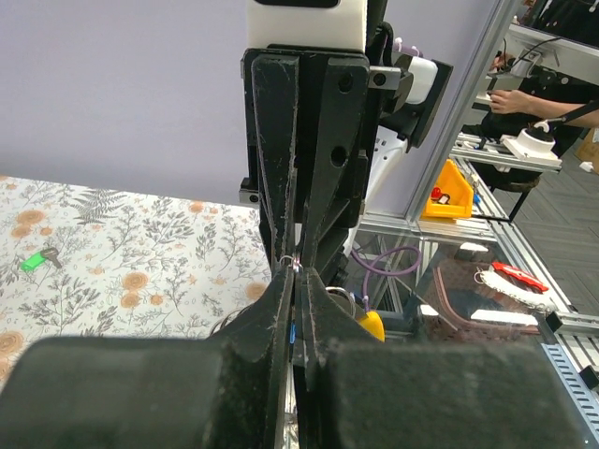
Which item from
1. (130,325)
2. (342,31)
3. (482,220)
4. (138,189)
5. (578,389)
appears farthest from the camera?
(482,220)

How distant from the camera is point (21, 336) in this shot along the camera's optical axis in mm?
498

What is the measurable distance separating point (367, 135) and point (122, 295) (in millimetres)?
519

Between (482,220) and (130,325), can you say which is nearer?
(130,325)

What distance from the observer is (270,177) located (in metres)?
0.172

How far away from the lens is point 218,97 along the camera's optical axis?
710 millimetres

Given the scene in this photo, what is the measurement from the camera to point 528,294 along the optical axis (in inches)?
29.22

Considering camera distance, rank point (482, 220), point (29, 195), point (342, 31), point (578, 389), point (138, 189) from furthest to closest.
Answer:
1. point (482, 220)
2. point (138, 189)
3. point (29, 195)
4. point (578, 389)
5. point (342, 31)

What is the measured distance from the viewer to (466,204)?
2.939 ft

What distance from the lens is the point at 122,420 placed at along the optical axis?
0.095ft

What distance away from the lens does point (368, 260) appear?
75.9 cm

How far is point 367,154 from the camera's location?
207 millimetres

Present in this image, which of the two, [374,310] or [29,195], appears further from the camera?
[29,195]

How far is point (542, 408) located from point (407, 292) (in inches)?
27.47

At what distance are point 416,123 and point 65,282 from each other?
1.967 feet

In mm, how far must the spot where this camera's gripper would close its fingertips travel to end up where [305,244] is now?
24

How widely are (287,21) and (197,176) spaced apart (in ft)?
2.277

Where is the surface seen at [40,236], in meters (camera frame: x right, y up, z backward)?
(-0.466, -0.012, -0.643)

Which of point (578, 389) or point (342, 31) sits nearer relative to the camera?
point (342, 31)

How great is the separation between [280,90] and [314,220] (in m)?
0.061

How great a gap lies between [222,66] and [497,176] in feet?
3.700

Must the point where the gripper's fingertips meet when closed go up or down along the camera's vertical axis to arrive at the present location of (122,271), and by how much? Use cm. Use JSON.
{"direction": "down", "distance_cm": 5.3}

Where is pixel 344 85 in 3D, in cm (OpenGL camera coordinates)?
(1.9, 6.5, -16.3)

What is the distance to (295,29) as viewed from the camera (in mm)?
165

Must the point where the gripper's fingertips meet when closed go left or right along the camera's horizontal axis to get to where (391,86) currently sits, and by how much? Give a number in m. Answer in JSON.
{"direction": "right", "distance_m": 0.049}

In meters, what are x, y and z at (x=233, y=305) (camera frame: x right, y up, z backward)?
(-0.112, -0.125, -0.599)

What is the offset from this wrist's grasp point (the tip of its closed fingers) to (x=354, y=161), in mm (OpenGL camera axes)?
(32, 55, -46)
